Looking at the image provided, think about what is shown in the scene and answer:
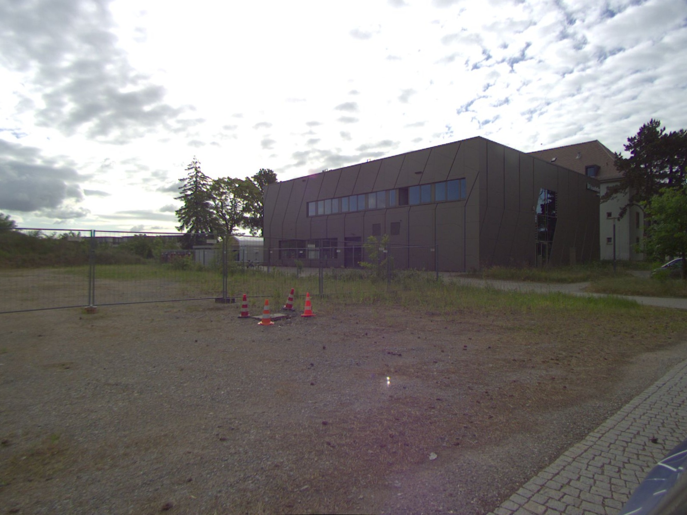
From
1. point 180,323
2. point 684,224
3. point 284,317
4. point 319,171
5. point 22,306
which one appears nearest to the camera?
point 180,323

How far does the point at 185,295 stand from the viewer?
14420mm

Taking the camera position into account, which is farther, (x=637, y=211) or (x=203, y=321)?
(x=637, y=211)

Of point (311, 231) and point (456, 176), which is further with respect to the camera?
point (311, 231)

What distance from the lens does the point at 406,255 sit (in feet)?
122

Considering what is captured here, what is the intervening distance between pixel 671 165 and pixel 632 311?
5825 centimetres

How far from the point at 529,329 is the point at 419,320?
2.24m

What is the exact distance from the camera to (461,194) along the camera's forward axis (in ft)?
125

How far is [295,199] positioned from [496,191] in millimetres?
23244

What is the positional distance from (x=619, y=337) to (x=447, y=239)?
26.3 m

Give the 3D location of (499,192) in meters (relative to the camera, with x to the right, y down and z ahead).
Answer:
(12.30, -4.92, 34.09)

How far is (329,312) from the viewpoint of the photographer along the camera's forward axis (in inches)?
414

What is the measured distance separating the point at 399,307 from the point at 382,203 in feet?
101

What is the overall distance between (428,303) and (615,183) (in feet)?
184

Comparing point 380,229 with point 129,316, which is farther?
point 380,229

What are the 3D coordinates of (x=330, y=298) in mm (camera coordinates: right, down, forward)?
(-430, 1305, 13978)

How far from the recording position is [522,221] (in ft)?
121

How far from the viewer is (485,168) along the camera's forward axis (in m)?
32.5

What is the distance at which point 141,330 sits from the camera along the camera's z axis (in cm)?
804

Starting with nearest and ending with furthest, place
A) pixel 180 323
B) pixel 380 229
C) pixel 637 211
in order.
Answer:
pixel 180 323 < pixel 380 229 < pixel 637 211

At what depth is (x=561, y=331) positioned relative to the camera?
884 cm

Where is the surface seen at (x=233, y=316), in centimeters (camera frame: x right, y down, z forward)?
(-251, 131, 964)

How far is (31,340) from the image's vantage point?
23.2ft
